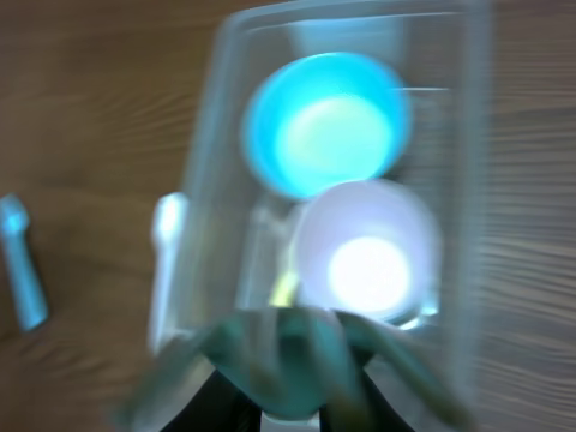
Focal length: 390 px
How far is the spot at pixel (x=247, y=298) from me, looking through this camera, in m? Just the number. 0.343
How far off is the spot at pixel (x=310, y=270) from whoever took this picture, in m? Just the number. 0.207
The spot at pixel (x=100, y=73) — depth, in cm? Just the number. 47.1
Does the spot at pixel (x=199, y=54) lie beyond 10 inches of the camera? yes
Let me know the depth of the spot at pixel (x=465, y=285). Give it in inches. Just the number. 11.7
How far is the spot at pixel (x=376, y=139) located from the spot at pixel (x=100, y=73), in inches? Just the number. 14.0
